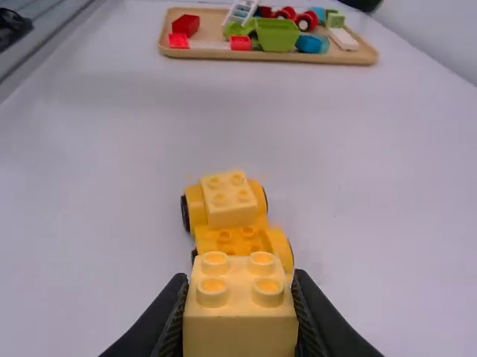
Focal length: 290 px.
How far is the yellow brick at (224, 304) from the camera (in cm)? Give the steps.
Actual span ≈ 2.9 cm
Opposite edges: (185, 304), (292, 304)
Span in the image = 292 - 185 = 107 px
Depth = focal length · actual span / span in the image = 290 · 2.9 / 107 = 7.9 cm
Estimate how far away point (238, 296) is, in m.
0.08
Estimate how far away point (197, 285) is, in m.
0.08
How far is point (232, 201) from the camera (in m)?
0.19
